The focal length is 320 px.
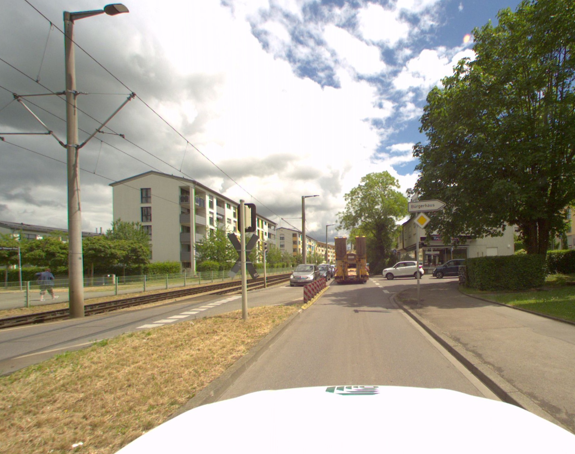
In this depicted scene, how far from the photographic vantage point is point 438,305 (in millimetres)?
9478

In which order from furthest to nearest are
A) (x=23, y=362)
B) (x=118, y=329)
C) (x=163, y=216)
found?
(x=163, y=216)
(x=118, y=329)
(x=23, y=362)

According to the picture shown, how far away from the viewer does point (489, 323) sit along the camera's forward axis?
6197 mm

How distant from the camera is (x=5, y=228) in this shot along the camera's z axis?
57.4m

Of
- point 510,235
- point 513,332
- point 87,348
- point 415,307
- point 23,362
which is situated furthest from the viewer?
point 510,235

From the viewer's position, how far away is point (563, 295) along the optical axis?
328 inches

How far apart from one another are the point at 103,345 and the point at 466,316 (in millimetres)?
7808

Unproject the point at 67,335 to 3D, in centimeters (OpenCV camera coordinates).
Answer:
(-476, 244, 807)

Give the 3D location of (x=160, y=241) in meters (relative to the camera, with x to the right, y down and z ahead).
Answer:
(-17.75, 2.29, 51.67)

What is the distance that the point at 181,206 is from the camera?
52669 millimetres

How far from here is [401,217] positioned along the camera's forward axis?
34334 mm

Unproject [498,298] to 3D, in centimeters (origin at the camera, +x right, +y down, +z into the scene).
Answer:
(696, 228, 948)

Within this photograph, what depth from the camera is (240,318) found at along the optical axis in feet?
28.9

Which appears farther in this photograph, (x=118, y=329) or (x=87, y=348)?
(x=118, y=329)

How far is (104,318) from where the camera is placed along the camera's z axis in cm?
1077

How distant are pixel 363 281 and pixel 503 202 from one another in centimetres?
1355

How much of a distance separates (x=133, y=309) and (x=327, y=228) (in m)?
55.7

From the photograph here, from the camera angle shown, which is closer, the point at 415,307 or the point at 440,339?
the point at 440,339

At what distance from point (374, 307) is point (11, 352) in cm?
887

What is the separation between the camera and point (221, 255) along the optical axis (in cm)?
4261

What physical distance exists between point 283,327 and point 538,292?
9118 mm

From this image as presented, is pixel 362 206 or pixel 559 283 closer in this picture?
pixel 559 283

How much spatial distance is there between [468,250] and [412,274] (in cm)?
1015
